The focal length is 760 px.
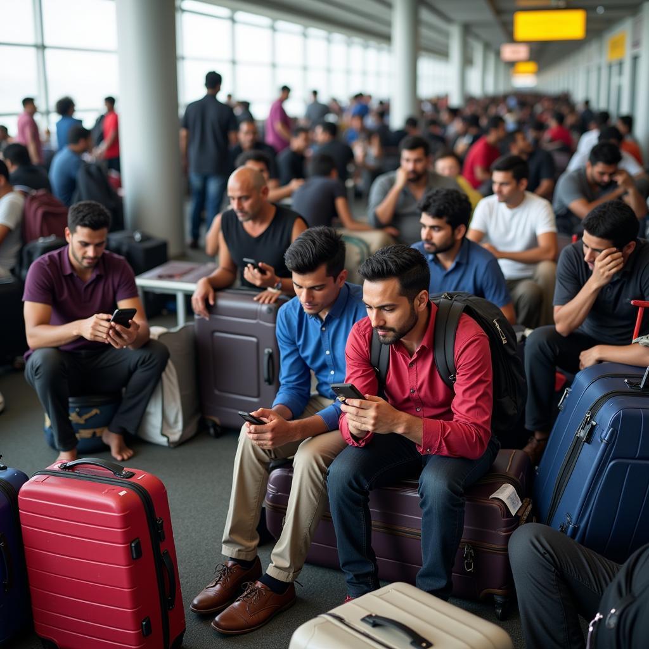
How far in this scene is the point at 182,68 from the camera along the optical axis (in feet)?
48.7

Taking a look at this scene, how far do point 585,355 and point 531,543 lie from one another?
4.32 feet

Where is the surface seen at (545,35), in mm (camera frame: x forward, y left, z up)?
(16312, -4759, 6221)

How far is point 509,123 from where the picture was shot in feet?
48.3

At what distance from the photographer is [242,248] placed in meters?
4.21

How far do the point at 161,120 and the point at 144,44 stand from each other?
0.68 metres

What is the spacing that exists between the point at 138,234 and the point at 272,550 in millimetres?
4289

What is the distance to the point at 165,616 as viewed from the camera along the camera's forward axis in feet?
7.60

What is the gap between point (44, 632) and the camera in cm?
239

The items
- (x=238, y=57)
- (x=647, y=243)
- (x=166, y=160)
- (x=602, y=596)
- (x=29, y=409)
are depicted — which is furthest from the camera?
(x=238, y=57)

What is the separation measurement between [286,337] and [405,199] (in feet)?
8.61

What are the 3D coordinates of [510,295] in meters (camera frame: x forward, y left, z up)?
(3.95, -0.97, 0.15)

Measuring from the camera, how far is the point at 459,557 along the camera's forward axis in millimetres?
2561

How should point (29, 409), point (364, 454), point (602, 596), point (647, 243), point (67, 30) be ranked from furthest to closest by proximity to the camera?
point (67, 30) > point (29, 409) > point (647, 243) > point (364, 454) > point (602, 596)

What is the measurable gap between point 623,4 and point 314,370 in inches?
679

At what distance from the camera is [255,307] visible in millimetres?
3840

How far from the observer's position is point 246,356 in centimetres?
392

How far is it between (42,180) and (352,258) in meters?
3.36

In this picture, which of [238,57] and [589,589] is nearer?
[589,589]

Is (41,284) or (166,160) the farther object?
(166,160)

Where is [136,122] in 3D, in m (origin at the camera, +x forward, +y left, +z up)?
(7.15, 1.78, 1.91)

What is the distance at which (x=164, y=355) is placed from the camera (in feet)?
12.5

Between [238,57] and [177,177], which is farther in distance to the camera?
[238,57]
